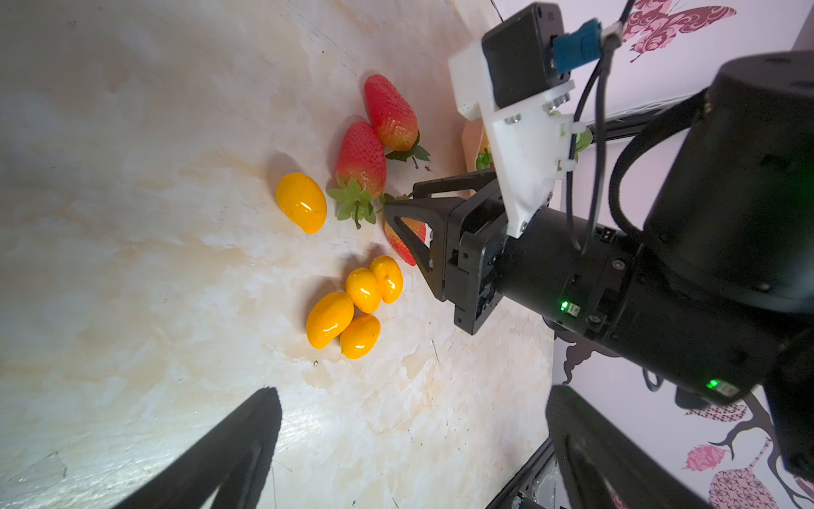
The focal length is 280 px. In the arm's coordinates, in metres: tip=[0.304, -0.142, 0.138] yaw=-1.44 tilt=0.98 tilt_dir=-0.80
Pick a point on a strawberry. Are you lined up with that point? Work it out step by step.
Strawberry: pixel (360, 174)
Spot straight below the gripper: (255, 339)
Offset right in the picture ≈ 0.057 m
Offset up in the picture ≈ 0.103 m
Picture right, in the arm's axes = (cos(yaw), sin(yaw)) = (cos(-1.44), sin(-1.44)) = (0.130, -0.991)
Picture up, in the arm's axes = (-sin(yaw), cos(yaw)) = (0.991, 0.130)
Move = offset right × picture right + offset up × picture up = 0.057 × (0.130, -0.991) + 0.103 × (0.991, 0.130) = (0.109, -0.043) m
New position = tip + move = (0.304, -0.142) + (0.109, -0.043) = (0.413, -0.185) m
Distance to move = √(0.109² + (-0.043)²) = 0.117 m
Lined up (within 0.02 m)? 0.117 ≥ 0.02, so no
